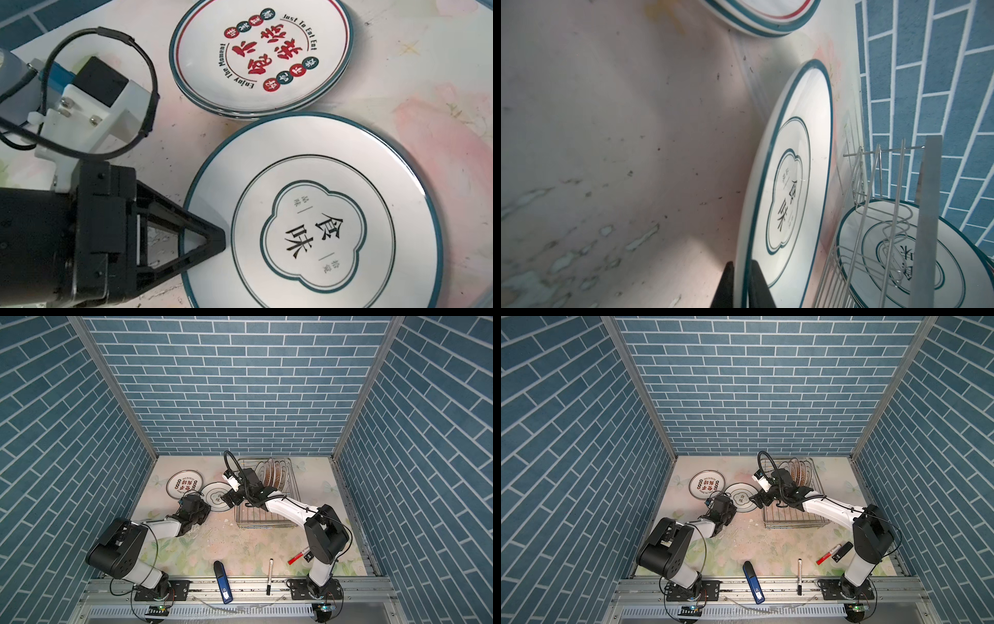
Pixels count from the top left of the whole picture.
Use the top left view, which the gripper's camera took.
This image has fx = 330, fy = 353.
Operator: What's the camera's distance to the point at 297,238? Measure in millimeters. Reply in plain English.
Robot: Looking through the camera, the point at 297,238 is about 269 millimeters away.
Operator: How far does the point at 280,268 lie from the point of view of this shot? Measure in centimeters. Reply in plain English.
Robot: From the lens, the point at 280,268 is about 26 centimeters away.
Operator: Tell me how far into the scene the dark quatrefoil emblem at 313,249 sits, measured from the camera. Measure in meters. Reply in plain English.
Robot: In this image, the depth of the dark quatrefoil emblem at 313,249 is roughly 0.26 meters.
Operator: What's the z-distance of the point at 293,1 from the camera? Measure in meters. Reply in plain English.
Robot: The range from the camera to the point at 293,1 is 0.41 meters.
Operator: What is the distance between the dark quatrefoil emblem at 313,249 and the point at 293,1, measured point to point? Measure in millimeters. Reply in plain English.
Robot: The direct distance between the dark quatrefoil emblem at 313,249 and the point at 293,1 works out to 291 millimeters.
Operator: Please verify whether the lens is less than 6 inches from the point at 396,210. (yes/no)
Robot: No.
